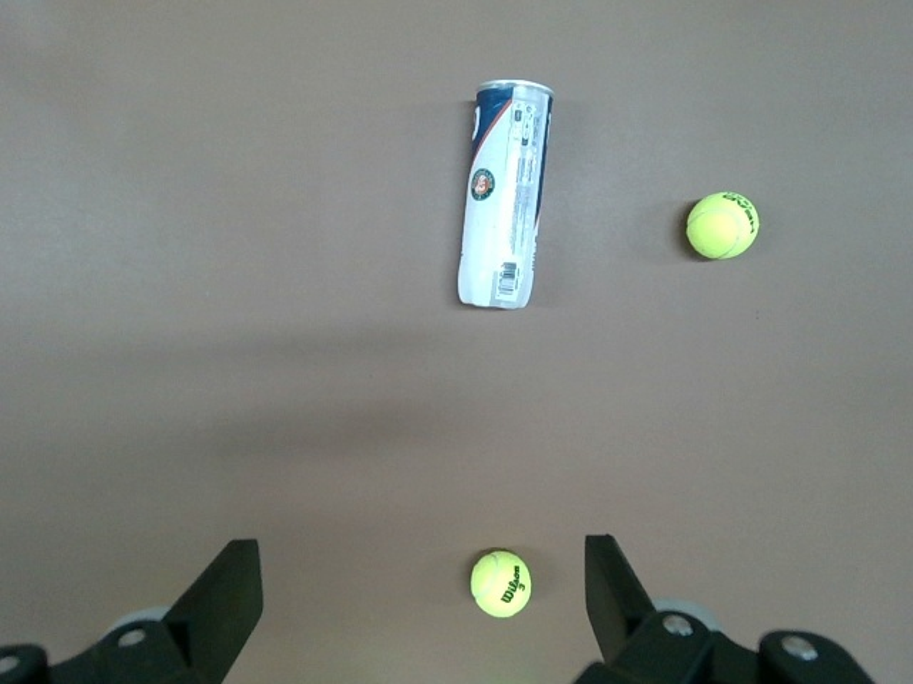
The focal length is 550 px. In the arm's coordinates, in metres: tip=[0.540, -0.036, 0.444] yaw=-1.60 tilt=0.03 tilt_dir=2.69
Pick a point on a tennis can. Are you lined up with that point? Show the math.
Tennis can: pixel (507, 194)
Going straight down, the gripper lands at: (451, 339)
Error right in the picture ≈ 0.056 m
Error up in the picture ≈ 0.147 m
Picture right, in the arm's axes = (cos(yaw), sin(yaw)) = (cos(-1.60), sin(-1.60)) = (-0.029, -1.000)
Picture up, in the arm's axes = (-sin(yaw), cos(yaw)) = (1.000, -0.029)
Move = error right * picture right + error up * picture up = 0.056 * (-0.029, -1.000) + 0.147 * (1.000, -0.029) = (0.145, -0.060) m
Target = tip + move = (0.540, -0.036) + (0.145, -0.060) = (0.685, -0.096) m
Length of the move = sqrt(0.145^2 + (-0.060)^2) = 0.157 m
Lined up (within 0.02 m)? 0.157 >= 0.02, so no
